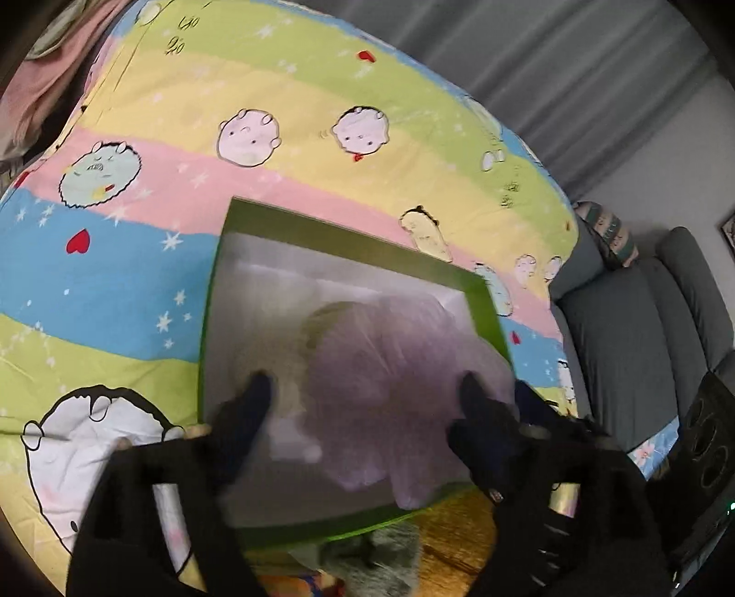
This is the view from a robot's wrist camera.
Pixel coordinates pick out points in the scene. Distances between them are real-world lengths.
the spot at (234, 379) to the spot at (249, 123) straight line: 0.277m
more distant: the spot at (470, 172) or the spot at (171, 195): The spot at (470, 172)
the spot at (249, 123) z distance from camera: 0.258m
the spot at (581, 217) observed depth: 0.777m
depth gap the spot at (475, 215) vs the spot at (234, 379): 0.276m
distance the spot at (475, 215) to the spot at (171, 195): 0.448m
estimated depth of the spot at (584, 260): 0.711m
